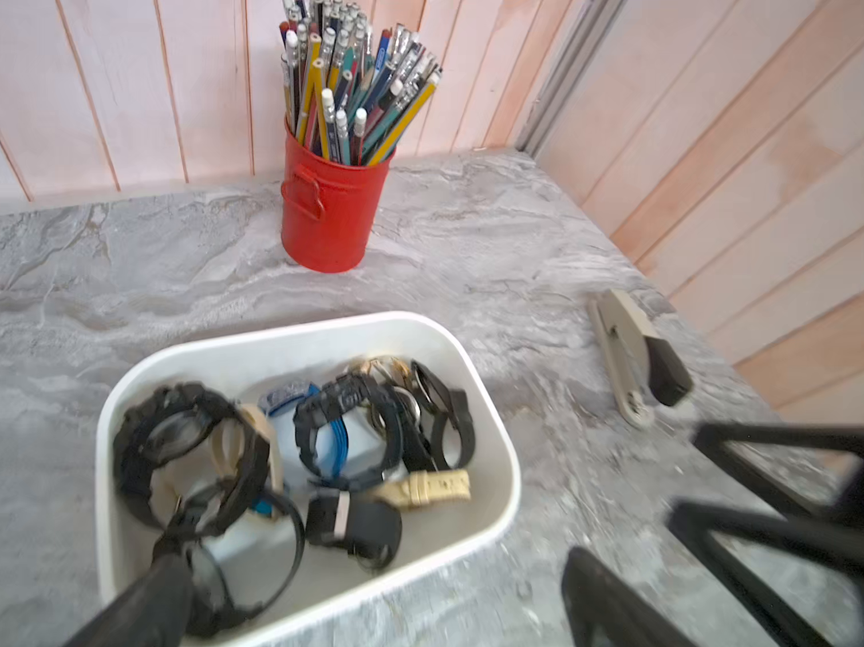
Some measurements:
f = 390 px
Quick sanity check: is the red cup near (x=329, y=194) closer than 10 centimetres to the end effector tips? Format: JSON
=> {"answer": false}
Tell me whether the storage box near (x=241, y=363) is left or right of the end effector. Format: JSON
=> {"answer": "left"}
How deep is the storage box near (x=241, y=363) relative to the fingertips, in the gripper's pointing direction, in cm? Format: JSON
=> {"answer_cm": 17.3}
